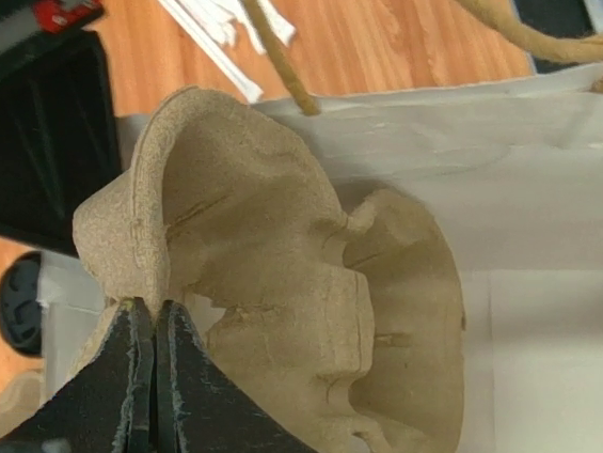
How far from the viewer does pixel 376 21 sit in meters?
0.54

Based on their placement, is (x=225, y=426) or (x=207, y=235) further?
(x=207, y=235)

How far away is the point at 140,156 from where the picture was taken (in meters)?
0.14

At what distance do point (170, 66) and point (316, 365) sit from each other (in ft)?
1.57

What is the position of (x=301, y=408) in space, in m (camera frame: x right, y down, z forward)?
(-0.001, 0.050, 0.193)

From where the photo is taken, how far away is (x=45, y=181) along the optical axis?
0.615 feet

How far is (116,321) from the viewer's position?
12.6cm

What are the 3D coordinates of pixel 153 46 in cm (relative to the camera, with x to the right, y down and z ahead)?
(-13.9, -16.7, 63.3)

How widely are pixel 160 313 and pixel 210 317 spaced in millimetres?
55

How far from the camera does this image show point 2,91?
15.8 centimetres

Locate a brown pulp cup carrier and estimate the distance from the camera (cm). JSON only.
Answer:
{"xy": [286, 310], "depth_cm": 19.5}

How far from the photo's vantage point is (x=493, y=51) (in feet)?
1.62

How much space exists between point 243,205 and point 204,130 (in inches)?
1.13

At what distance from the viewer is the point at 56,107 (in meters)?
0.18

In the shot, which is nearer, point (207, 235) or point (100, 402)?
point (100, 402)

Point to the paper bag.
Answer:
(590, 166)

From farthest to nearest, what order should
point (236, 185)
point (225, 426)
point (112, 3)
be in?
1. point (112, 3)
2. point (236, 185)
3. point (225, 426)

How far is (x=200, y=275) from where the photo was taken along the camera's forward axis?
7.29 inches
